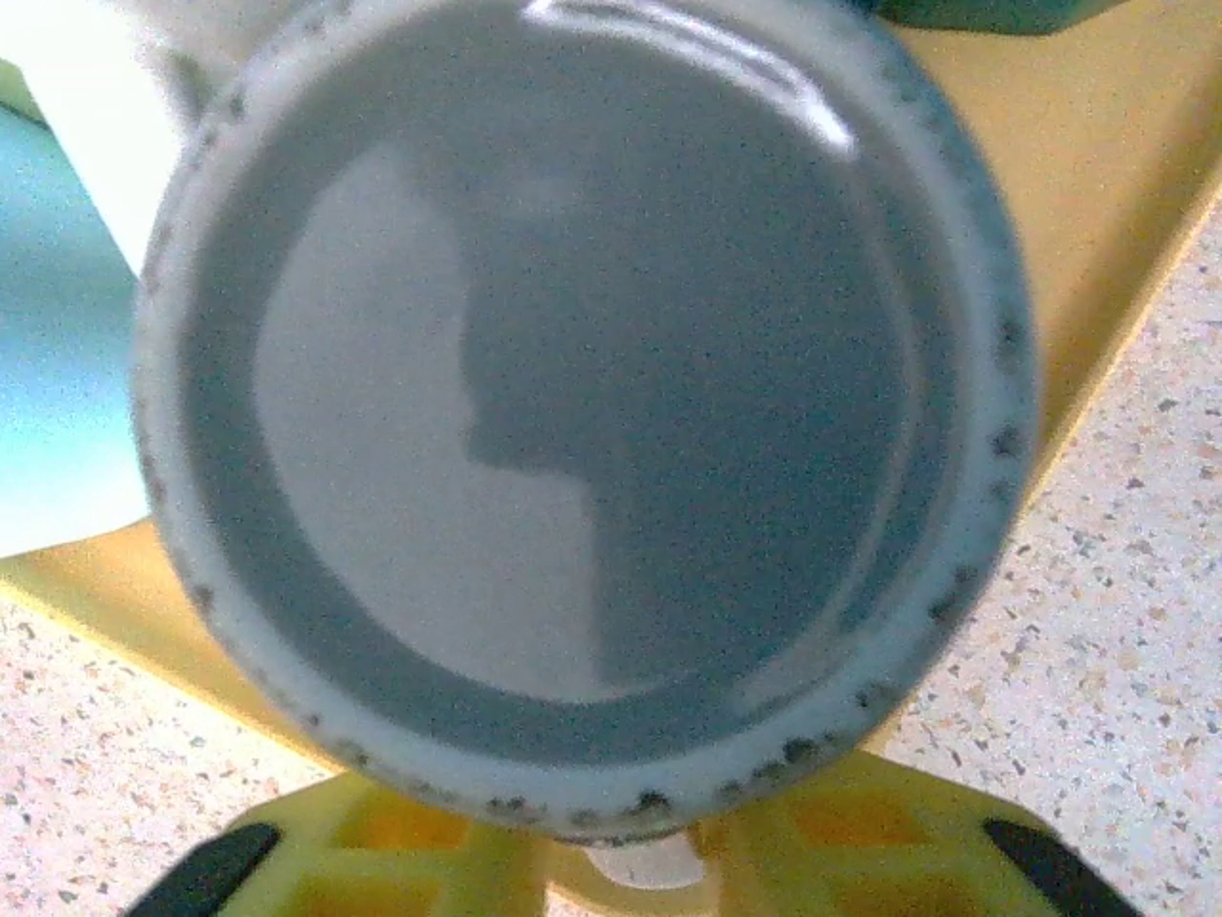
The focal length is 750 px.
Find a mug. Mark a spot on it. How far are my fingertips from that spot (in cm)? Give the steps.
Where the fingertips would meet: at (625, 744), depth ≈ 9.3 cm
Mug: at (583, 383), depth ≈ 6.6 cm
Forward = object depth - fingertip depth = 6.6 - 9.3 = -2.7 cm
Right of the fingertips ≈ -0.4 cm
Down from the fingertips ≈ -4.2 cm
Straight-line distance = √(forward² + right² + down²) = √((-2.7)² + (-0.4)² + (-4.2)²) = 5.0 cm
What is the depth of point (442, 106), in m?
0.064
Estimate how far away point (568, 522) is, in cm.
6.8
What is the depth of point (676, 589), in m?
0.067
